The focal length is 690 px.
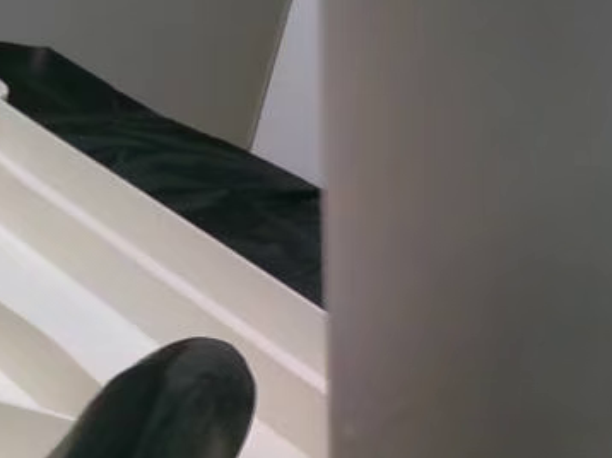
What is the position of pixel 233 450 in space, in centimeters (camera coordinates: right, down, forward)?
(-0.9, 2.7, 8.4)

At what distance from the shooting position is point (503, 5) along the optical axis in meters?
0.04

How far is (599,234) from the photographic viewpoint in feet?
0.14

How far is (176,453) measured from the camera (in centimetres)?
7.1

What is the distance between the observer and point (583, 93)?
0.04 metres

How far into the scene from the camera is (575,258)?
0.138 feet

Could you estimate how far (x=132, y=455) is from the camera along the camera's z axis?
6.8 cm

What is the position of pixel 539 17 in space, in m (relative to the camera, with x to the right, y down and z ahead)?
(0.014, -0.013, 0.042)

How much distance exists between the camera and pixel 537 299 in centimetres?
4.3

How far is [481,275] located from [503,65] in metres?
0.01

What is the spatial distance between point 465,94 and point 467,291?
0.043 feet

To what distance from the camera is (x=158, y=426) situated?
0.236 feet

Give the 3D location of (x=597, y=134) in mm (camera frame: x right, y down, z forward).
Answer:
(18, -6, 41)

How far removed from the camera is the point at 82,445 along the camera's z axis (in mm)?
69
